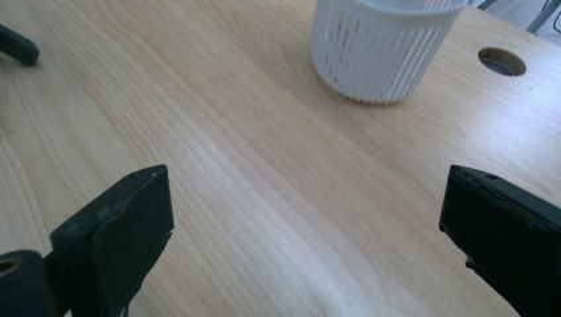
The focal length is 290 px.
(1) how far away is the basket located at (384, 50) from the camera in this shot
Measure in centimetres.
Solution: 20.9 cm.
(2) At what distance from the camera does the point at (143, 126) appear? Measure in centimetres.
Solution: 23.6 cm.
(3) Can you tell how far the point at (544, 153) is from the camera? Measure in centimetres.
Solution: 24.4 cm.
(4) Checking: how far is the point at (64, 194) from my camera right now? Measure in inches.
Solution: 7.9 in.
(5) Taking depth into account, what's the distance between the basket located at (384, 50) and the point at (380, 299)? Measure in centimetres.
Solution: 16.8 cm.
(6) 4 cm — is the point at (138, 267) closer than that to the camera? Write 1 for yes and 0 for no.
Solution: 0
